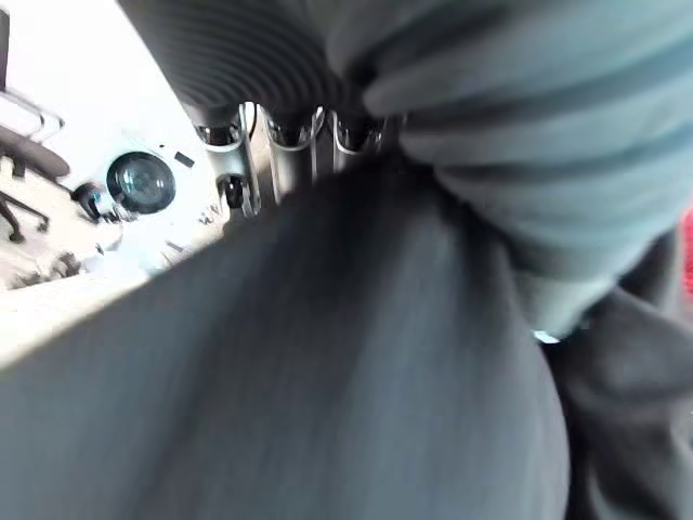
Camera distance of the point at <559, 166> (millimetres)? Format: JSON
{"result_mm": 63}
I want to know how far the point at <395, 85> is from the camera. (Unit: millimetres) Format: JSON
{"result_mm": 62}
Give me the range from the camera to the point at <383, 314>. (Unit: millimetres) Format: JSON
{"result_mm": 68}
